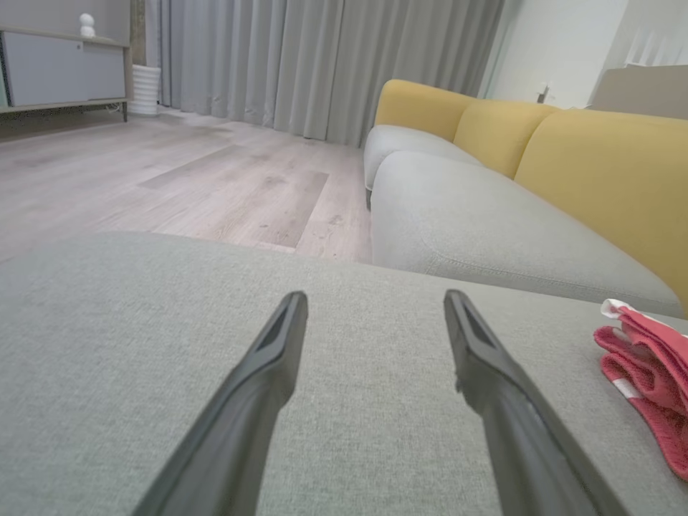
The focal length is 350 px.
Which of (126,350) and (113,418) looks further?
(126,350)

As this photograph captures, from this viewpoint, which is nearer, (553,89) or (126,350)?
(126,350)

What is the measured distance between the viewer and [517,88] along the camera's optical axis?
2.429m

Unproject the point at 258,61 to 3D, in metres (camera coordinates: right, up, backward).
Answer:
(-0.774, 1.787, -3.320)

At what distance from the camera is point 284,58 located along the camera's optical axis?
129.23 inches

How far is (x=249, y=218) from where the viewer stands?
142.0cm

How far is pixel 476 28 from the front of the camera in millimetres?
3122

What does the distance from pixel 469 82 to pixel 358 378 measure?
12.276ft

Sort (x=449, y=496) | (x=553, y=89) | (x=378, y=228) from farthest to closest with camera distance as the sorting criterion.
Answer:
1. (x=553, y=89)
2. (x=378, y=228)
3. (x=449, y=496)

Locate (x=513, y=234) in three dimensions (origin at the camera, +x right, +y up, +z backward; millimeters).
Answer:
(330, 46, -661)

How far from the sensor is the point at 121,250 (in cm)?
34.9

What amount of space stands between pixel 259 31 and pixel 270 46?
0.145 m

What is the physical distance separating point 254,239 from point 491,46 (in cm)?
317.3

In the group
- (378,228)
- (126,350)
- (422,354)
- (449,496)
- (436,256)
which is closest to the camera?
(449,496)

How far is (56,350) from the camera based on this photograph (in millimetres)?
219

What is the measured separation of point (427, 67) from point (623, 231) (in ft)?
9.743

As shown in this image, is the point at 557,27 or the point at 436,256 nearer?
the point at 436,256

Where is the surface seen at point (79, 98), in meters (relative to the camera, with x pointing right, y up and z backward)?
(-1.488, 0.898, -2.076)

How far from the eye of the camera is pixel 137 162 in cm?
179.3

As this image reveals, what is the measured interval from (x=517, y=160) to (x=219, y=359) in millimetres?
1703

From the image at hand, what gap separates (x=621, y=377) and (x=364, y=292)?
8.94 inches

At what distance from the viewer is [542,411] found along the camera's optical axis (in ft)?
0.204

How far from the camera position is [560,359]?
0.909 ft
